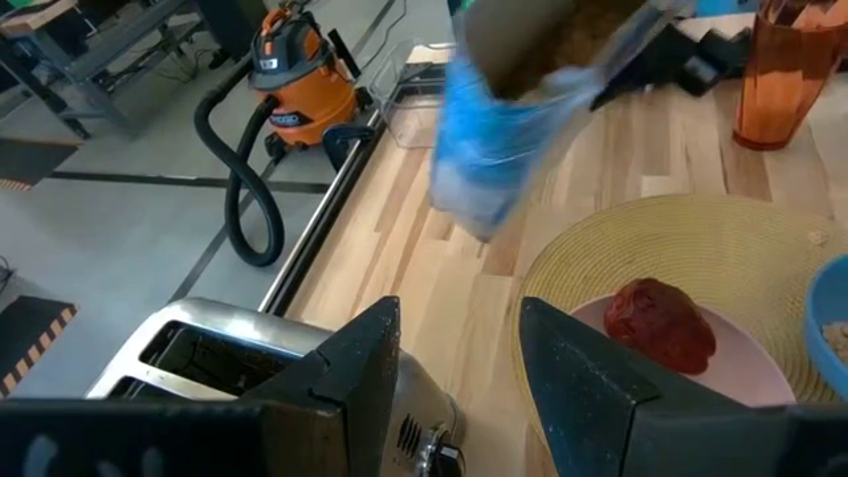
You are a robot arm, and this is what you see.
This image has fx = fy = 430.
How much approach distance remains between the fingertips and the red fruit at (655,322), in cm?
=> 21.2 cm.
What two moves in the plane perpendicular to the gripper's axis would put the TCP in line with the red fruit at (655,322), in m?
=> 0.177 m right / 0.127 m down.
